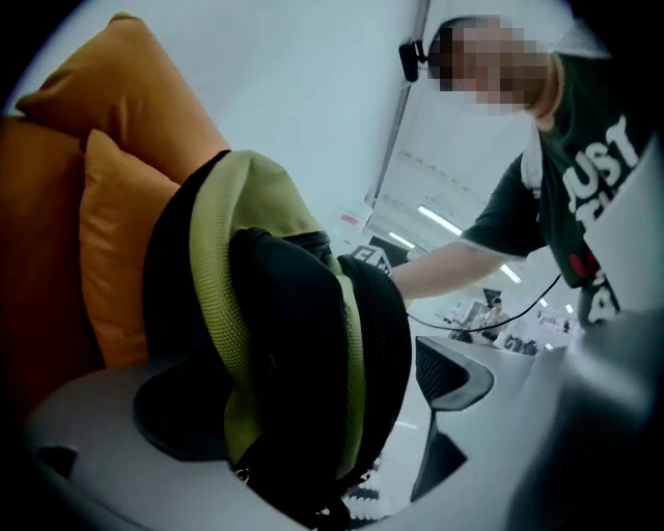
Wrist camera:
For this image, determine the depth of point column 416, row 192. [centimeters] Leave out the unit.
294.2
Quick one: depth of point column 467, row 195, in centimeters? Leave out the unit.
205.5
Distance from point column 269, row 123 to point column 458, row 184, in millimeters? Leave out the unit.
3068
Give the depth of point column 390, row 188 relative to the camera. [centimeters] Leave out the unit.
338.9
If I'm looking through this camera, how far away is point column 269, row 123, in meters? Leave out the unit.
0.348
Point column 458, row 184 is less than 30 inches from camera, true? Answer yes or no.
no
